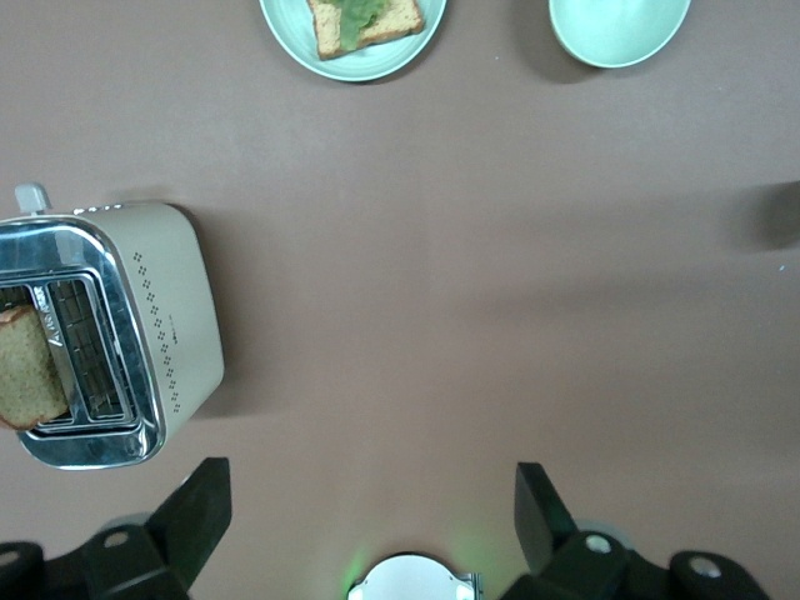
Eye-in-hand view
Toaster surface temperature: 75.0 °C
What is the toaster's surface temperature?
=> 75.0 °C
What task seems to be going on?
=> Making toast or a sandwich
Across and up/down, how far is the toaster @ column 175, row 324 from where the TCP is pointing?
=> left: 229 millimeters, up: 12 millimeters
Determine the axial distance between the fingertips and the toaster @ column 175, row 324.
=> 343 millimeters
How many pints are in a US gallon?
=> There are 8 pints in a US gallon.
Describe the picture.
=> A robot gripper's camera looks down at a brownish-grey surface with a toaster holding a slice of bread, a plate with bread and a green leafy item on it, and a light green bowl.
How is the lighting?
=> The lighting is somewhat dim and uneven, with soft shadows on the surface and a faint green glow near the bottom.
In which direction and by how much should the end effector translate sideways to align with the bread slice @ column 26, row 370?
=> left: 333 millimeters
